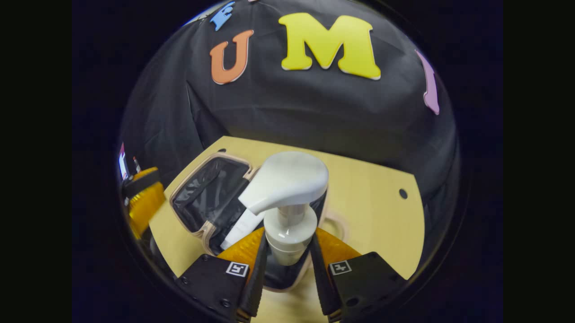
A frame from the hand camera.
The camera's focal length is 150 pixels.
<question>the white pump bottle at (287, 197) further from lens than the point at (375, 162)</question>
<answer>no</answer>
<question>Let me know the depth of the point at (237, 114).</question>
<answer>about 54.1 centimetres</answer>
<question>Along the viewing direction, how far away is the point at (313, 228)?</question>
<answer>about 10.9 centimetres</answer>
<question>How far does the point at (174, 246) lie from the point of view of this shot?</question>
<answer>about 26.0 centimetres</answer>
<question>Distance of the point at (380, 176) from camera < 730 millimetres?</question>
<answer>yes</answer>
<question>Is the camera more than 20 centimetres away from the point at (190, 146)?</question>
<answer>yes</answer>
